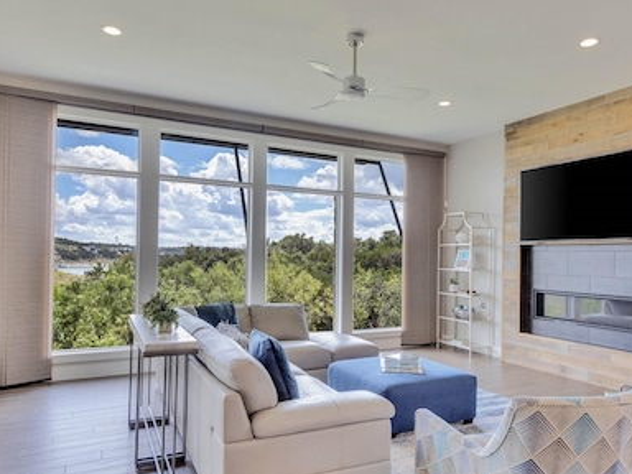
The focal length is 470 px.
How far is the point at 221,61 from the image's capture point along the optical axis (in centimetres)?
436

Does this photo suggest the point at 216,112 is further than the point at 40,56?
Yes

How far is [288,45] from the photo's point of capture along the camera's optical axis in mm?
3972

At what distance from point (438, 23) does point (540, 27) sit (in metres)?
0.76

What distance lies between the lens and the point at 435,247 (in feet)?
23.3

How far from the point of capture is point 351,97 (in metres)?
3.66

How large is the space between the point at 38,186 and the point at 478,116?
4.96 meters

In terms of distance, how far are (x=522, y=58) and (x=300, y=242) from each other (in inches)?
136

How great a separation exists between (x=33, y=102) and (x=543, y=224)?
5716 millimetres

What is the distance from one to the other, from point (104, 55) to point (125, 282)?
93.5 inches

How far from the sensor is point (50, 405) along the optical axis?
13.8 ft

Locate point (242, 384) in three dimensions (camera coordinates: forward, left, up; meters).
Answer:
(2.29, 0.35, -0.72)

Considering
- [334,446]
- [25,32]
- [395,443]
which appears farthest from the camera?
[25,32]

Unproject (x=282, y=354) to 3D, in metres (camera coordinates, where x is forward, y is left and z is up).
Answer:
(2.59, 0.18, -0.65)

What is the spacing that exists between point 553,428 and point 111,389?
14.3ft

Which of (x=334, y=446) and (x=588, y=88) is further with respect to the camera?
(x=588, y=88)

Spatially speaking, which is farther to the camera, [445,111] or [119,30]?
[445,111]

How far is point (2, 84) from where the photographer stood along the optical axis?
4.82 metres

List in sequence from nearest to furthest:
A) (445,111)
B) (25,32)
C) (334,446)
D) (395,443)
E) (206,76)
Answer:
(334,446) → (395,443) → (25,32) → (206,76) → (445,111)

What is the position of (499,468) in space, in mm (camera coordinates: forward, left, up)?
(1621, -655, -822)

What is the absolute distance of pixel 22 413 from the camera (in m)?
3.98

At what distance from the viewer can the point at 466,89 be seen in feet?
16.0

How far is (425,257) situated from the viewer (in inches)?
276
